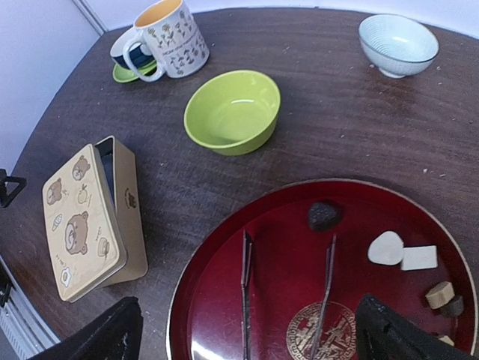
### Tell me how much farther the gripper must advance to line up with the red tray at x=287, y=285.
around 105 mm

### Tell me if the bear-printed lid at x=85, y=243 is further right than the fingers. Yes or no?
no

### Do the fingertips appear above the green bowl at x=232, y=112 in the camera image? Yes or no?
no

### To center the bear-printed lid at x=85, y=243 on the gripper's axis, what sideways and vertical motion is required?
left: 180 mm and down: 78 mm

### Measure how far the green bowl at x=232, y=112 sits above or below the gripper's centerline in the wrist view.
up: 36 mm

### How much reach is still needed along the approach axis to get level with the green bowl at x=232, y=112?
around 269 mm

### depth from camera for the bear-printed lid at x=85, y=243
around 243 mm

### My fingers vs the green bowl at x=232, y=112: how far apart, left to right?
left: 17 mm

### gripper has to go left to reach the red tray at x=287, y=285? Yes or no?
no

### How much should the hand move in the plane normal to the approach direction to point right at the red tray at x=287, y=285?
right: 40 mm and down: 99 mm

